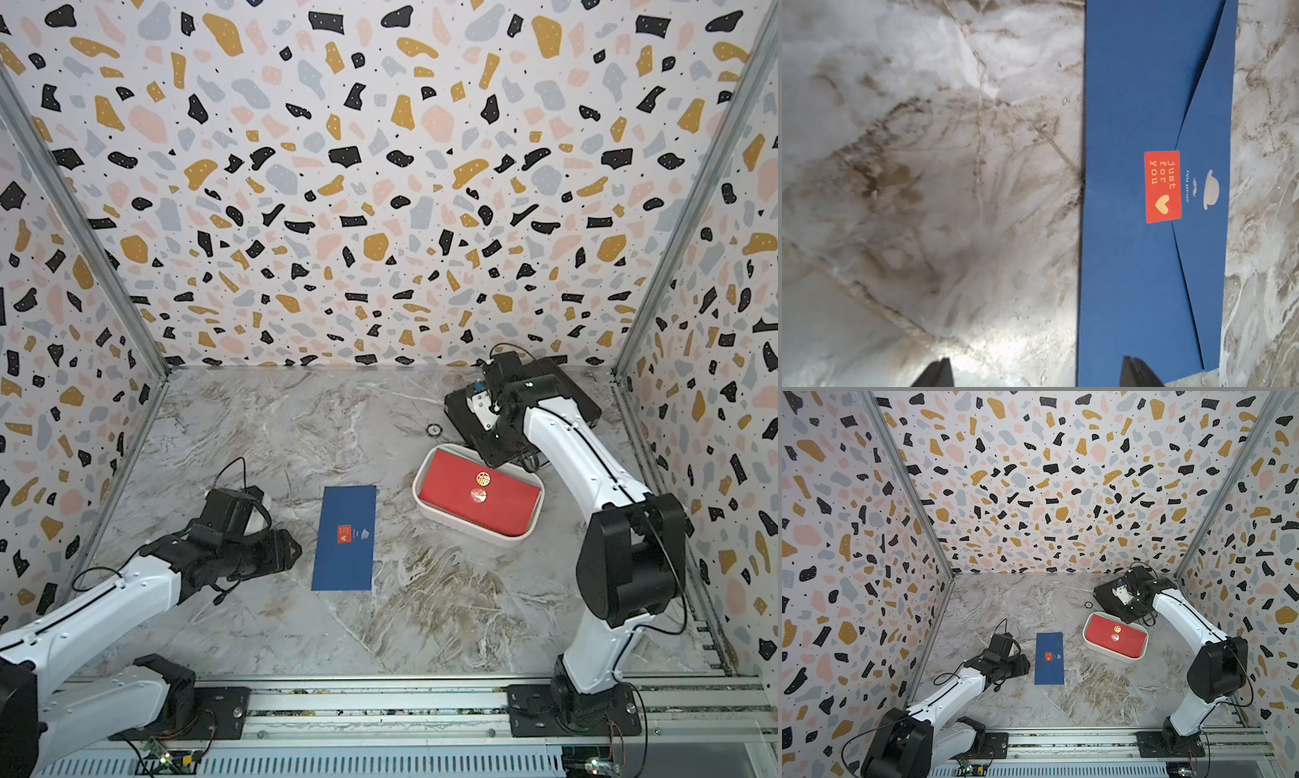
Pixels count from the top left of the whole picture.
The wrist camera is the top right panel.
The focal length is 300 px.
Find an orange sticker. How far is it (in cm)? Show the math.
Pixel: (1162, 187)
Edges: (1162, 152), (1164, 220)
Size in the image = sqrt((1164 - 1162)**2 + (220 - 152)**2) = 68 px
Physical size ~ 3.7 cm
Distance = focal length * physical size / size in the image = 300 * 3.7 / 68 = 16.3 cm
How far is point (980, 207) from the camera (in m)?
0.130
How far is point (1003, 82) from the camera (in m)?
0.132
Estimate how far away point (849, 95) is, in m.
0.109
